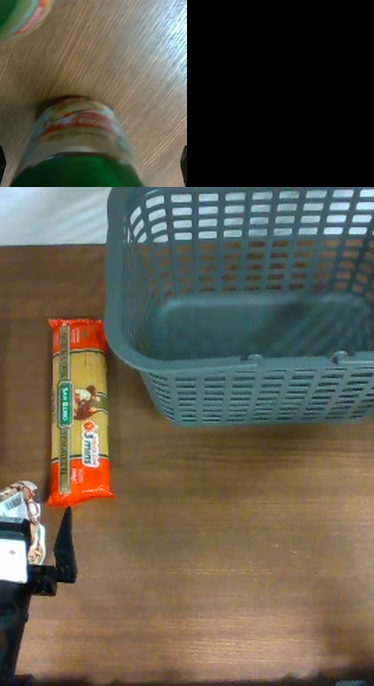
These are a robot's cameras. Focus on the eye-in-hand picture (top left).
Question: Teleop check: in the wrist view, should I jog up or down to line up with the green-lidded jar at pixel 78,130, and how far?
Answer: Up 2.0 centimeters.

Question: State the lateral offset of the green-lidded jar at pixel 78,130 with respect to the gripper tips.
Answer: Left 0.8 centimeters.

